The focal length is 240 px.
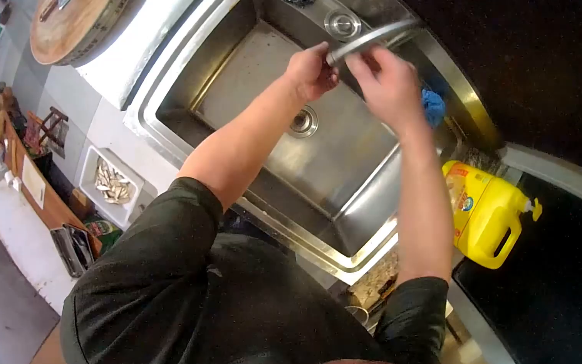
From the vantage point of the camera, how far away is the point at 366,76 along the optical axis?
262 mm

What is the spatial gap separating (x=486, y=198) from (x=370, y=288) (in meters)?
0.453

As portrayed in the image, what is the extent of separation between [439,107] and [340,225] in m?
0.473

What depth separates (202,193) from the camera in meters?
0.287

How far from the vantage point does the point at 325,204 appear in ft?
2.749

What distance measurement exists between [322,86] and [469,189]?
0.394 metres

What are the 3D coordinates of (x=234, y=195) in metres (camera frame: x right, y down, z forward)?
(-0.079, 0.018, 0.325)

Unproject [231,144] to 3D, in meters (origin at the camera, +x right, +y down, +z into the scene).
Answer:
(-0.081, -0.051, 0.316)

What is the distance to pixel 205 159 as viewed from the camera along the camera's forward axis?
0.996ft

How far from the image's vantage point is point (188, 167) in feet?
0.992

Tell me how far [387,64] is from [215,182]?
0.873 feet

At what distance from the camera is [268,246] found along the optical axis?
48.1 cm

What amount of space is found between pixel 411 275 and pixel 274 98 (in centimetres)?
33.0

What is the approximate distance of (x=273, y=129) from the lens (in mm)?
341

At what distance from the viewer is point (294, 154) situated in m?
0.784

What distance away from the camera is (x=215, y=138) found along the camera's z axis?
317 millimetres

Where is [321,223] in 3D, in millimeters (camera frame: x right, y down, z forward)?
(114, 158, 885)
